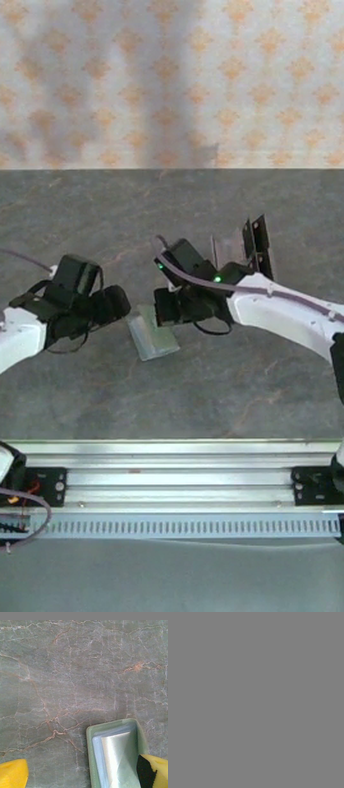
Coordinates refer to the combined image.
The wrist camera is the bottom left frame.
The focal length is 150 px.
The pale glossy card at (117,756): still ahead of the fingertips after they advance 3 centimetres in the direction they face? Answer yes or no. -> yes
The pale glossy card at (117,756), left of the hand or right of it? -> right
